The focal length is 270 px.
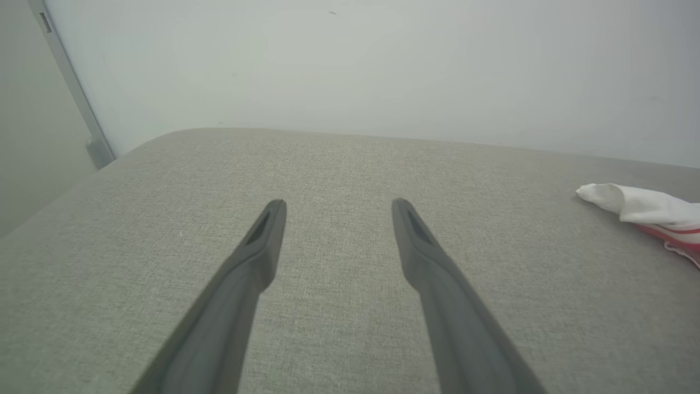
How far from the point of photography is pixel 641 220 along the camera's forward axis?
23.1 centimetres

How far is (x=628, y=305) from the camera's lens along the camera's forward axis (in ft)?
0.602

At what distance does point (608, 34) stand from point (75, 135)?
3.714 ft

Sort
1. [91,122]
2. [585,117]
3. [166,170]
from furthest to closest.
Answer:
[91,122]
[585,117]
[166,170]

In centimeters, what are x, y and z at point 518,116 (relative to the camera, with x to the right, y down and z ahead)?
(35.3, -14.9, 54.2)

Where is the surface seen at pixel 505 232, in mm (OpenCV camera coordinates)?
(143, 39, 240)

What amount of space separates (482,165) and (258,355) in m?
0.321

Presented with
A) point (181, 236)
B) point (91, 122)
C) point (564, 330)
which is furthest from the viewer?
point (91, 122)

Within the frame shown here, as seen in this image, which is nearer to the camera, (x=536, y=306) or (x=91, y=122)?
(x=536, y=306)

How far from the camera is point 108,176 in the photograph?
322mm

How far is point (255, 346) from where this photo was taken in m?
0.163

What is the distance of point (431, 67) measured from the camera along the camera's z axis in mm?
507

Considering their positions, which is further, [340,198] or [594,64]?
[594,64]

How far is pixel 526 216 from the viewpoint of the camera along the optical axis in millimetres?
258

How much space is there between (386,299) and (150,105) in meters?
0.709

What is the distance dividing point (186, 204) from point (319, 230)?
14.0 cm

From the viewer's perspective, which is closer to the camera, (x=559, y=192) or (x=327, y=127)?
(x=559, y=192)

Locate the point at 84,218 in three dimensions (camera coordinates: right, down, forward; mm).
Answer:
(-259, 29, 254)

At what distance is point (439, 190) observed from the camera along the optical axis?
29.1cm

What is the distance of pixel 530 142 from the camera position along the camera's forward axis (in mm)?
570

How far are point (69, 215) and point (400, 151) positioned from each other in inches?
15.17

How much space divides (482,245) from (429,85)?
395mm

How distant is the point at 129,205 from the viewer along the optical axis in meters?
0.268
